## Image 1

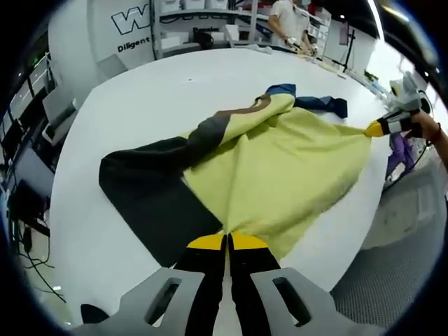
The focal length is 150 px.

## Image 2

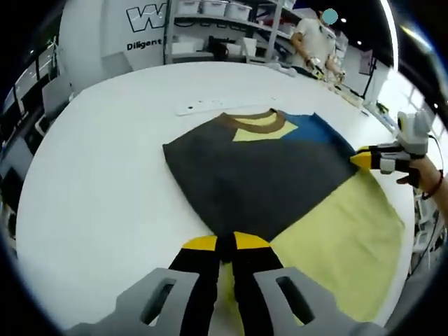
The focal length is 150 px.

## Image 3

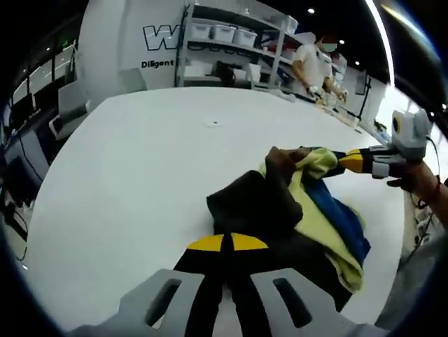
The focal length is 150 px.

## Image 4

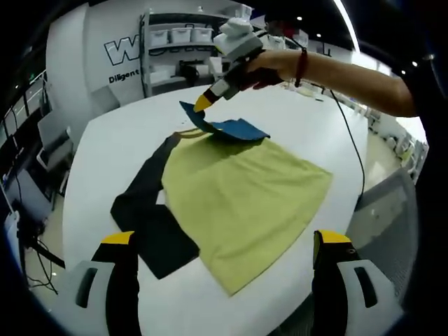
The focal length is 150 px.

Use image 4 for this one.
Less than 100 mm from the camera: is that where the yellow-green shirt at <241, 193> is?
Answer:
no
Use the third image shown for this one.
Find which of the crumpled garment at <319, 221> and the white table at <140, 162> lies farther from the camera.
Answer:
The white table, by depth.
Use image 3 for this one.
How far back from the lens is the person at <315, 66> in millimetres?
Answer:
I'd estimate 1032 mm.
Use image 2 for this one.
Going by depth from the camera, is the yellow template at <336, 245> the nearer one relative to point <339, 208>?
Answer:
yes
